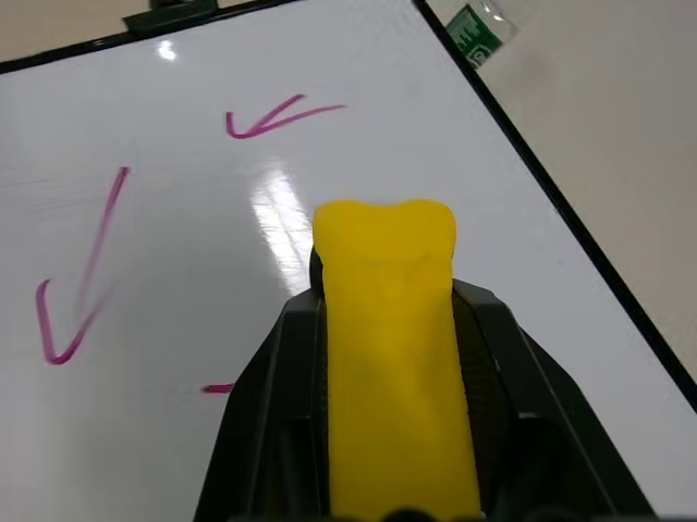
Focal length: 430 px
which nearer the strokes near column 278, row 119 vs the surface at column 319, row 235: the surface at column 319, row 235
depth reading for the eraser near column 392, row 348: 8.1 cm
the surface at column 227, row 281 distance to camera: 11.7 cm
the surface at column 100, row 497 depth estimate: 9.8 cm
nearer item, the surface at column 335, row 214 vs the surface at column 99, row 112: the surface at column 335, row 214
